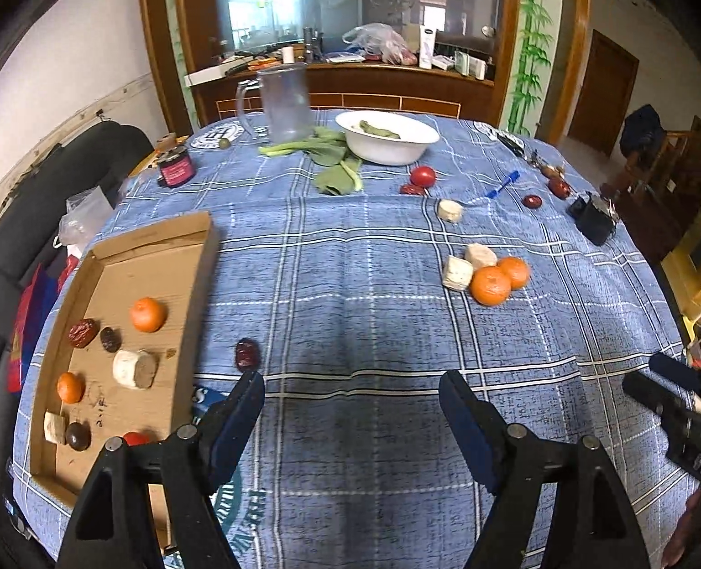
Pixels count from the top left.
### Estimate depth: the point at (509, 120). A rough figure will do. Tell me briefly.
From where the picture was taken, the point at (509, 120) is about 33 in away.

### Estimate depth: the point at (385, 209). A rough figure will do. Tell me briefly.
From where the picture was taken, the point at (385, 209) is about 12 in away.

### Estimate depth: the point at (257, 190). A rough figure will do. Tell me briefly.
From where the picture was taken, the point at (257, 190) is about 14 in away.

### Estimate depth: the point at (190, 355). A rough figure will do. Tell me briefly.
From where the picture was taken, the point at (190, 355) is about 7 in away.

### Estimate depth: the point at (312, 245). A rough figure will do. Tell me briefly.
From where the picture was taken, the point at (312, 245) is about 11 in away.

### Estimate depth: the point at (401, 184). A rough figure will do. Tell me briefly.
From where the picture was taken, the point at (401, 184) is about 14 in away.

